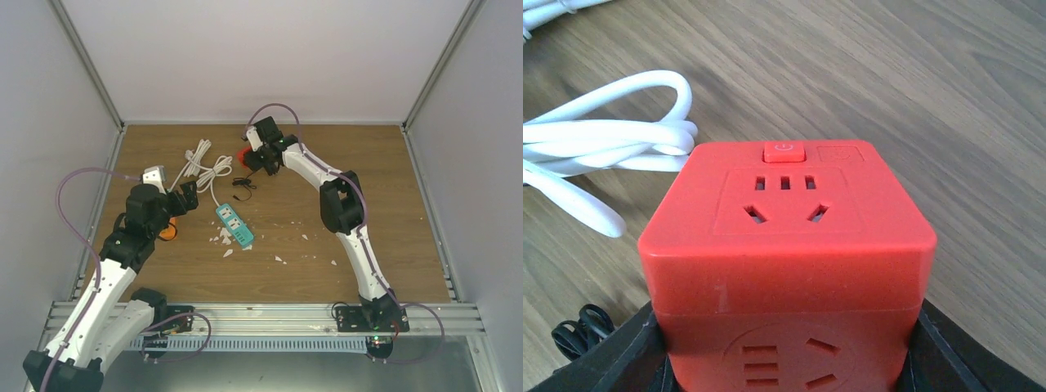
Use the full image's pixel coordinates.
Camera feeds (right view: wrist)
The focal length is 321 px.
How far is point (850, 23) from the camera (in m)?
0.180
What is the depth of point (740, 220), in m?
0.068
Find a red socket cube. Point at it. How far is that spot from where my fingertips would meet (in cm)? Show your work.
Where the fingertips would meet: at (787, 307), depth ≈ 9.6 cm
Red socket cube: at (786, 245), depth ≈ 6.2 cm
Forward = object depth − fingertip depth = 6.2 − 9.6 = -3.4 cm
Right of the fingertips ≈ 0.0 cm
Down from the fingertips ≈ -2.4 cm
Total distance = √(forward² + right² + down²) = √((-3.4)² + 0.0² + (-2.4)²) = 4.2 cm
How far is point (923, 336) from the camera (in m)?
0.073
